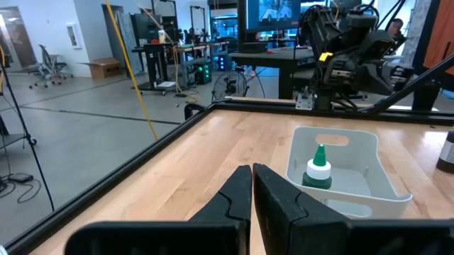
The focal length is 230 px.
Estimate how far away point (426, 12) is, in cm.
322.4
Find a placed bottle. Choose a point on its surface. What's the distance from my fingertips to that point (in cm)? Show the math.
Where the fingertips would meet: pixel (250, 169), depth ≈ 11.0 cm
Placed bottle: pixel (317, 179), depth ≈ 27.9 cm
Forward = object depth − fingertip depth = 27.9 − 11.0 = 16.9 cm
Right of the fingertips ≈ 9.8 cm
Down from the fingertips ≈ 4.2 cm
Total distance = √(forward² + right² + down²) = √(16.9² + 9.8² + 4.2²) = 20.0 cm
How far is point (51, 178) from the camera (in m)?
1.845
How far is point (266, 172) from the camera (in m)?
0.094
